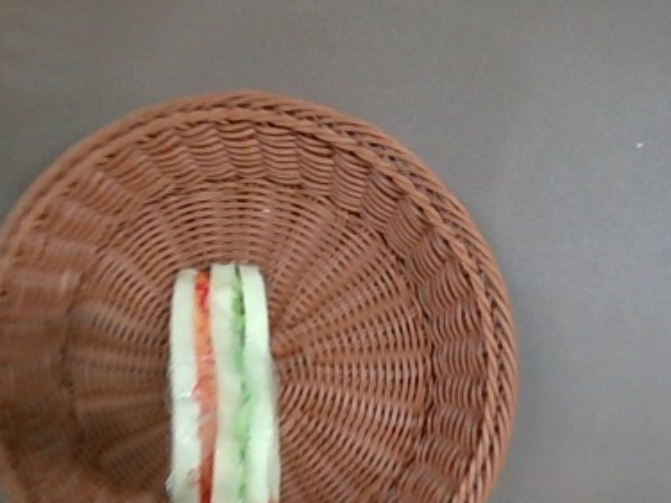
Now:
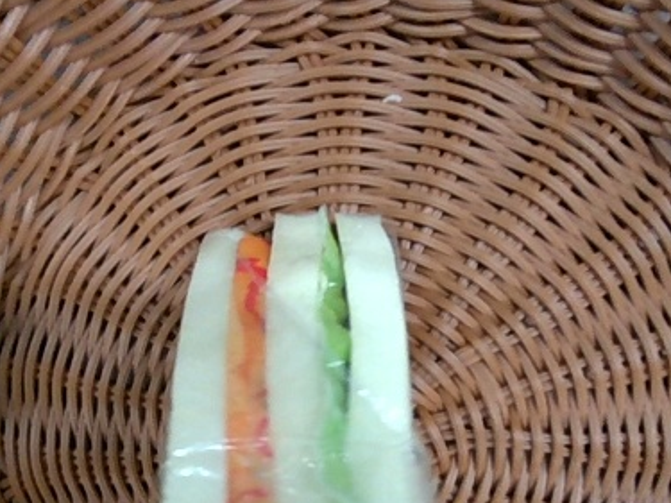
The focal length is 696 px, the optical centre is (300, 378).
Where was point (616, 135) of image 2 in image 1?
[367, 232]
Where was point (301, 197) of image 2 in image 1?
[223, 254]
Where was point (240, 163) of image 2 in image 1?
[195, 237]
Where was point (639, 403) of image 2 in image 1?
[374, 355]
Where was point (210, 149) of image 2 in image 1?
[181, 229]
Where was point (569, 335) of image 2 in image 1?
[342, 323]
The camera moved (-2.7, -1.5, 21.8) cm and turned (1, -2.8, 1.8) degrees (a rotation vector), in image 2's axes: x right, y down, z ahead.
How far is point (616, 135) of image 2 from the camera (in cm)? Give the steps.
Match in image 1: (367, 232)
Lens distortion: small
With the camera's turn undone = (367, 232) rotated by (-1, 2.8, -1.8) degrees = (397, 241)
Disparity in x = 397 - 616 = -219 px
Pixels from centre = 397 - 300 = 97 px
Depth = (focal length * move right - pixels from centre * move ahead) / disparity = (696 * (-2.7) - 97 * 21.8) / (-219) = (-1879.2 - 2114.6) / (-219) = -3993.8 / (-219) = 18.2 cm
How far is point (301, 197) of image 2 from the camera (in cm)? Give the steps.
Match in image 1: (223, 254)
Lens distortion: small
With the camera's turn undone = (223, 254) rotated by (-1, 2.8, -1.8) degrees = (254, 269)
Disparity in y = 269 - 197 = 72 px
Pixels from centre = 269 - 378 = -109 px
Depth = (focal length * move down - pixels from centre * move ahead) / disparity = (696 * (-1.5) - (-109) * 21.8) / 72 = (-1044 - (-2376.2)) / 72 = 1332.2 / 72 = 18.5 cm
